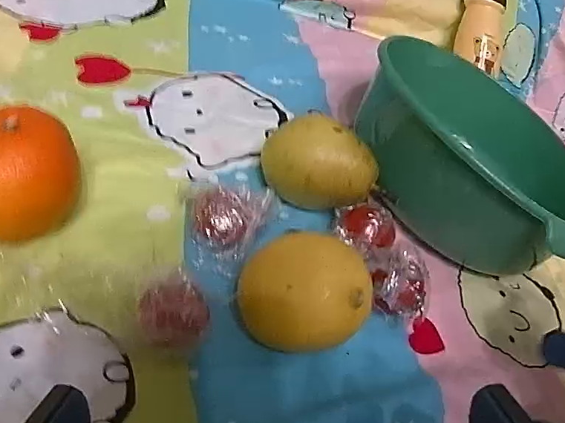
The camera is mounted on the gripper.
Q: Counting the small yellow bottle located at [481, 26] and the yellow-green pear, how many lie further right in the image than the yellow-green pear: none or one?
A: one
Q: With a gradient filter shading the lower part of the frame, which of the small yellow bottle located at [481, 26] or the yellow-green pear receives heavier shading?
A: the yellow-green pear
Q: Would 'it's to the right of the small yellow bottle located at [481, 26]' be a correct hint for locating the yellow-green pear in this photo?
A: no
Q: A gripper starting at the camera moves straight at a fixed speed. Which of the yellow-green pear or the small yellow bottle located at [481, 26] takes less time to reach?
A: the yellow-green pear
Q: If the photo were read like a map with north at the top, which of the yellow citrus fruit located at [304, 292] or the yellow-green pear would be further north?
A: the yellow-green pear
